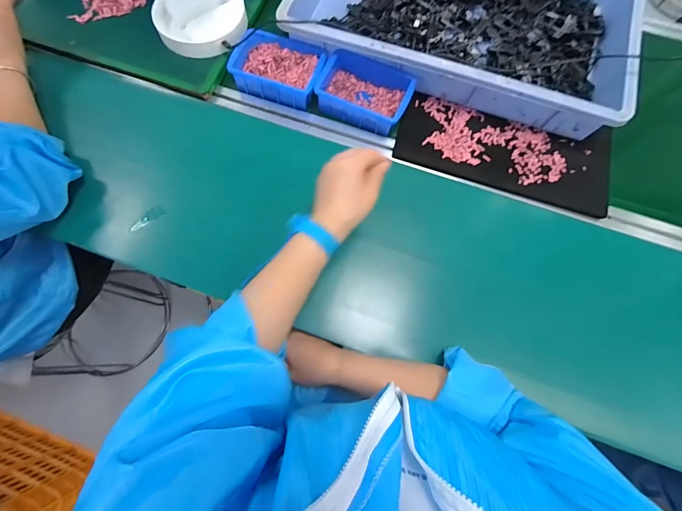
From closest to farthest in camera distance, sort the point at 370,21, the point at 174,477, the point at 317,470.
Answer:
the point at 174,477
the point at 317,470
the point at 370,21

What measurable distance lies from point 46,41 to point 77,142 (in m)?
0.191

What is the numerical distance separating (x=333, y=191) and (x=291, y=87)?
24.7 centimetres

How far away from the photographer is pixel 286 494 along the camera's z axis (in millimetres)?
209

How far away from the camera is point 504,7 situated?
0.618m

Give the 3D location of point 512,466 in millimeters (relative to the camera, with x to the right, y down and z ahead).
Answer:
(131, 162, 272)

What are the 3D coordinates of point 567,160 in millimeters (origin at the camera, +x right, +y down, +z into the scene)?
(367, -156, 560)

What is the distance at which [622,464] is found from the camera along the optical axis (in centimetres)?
75.5

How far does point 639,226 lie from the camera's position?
0.544 metres

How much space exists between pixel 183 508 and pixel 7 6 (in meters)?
0.734

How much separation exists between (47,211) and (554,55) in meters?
0.855

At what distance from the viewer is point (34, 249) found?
1.762ft

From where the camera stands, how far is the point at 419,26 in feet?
1.959

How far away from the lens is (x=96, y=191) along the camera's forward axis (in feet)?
1.684

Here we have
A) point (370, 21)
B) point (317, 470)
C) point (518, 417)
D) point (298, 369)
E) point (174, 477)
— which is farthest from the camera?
point (370, 21)

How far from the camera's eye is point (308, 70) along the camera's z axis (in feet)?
1.799

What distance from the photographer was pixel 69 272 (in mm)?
579

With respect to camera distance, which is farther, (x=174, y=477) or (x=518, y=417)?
(x=518, y=417)

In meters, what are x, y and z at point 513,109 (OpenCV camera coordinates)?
(0.285, -0.245, 0.563)

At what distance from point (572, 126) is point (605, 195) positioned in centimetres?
12.0

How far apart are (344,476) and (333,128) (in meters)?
0.500

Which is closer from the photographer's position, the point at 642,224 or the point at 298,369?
the point at 298,369

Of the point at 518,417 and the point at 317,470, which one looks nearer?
the point at 317,470
